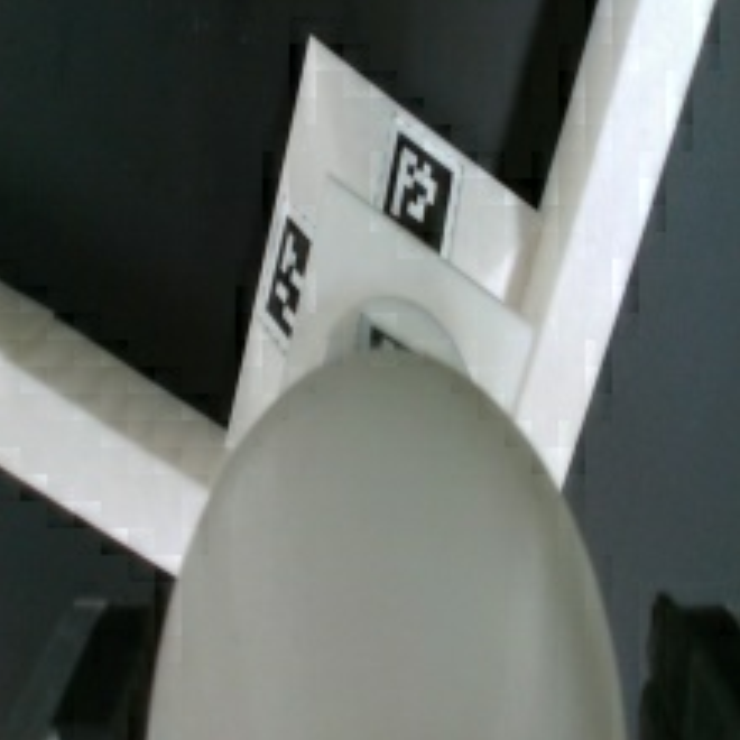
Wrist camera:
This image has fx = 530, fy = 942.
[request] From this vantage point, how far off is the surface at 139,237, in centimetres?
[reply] The surface at 139,237 sits about 18.6 centimetres away.
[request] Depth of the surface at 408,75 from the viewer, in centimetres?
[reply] Close to 17.9 centimetres.
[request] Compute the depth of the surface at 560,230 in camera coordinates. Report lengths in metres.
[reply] 0.165 metres from the camera.
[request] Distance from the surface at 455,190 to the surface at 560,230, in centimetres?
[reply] Just about 3.3 centimetres.
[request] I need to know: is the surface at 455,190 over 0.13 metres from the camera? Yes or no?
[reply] yes
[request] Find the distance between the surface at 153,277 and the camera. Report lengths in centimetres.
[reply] I'd say 18.8 centimetres.
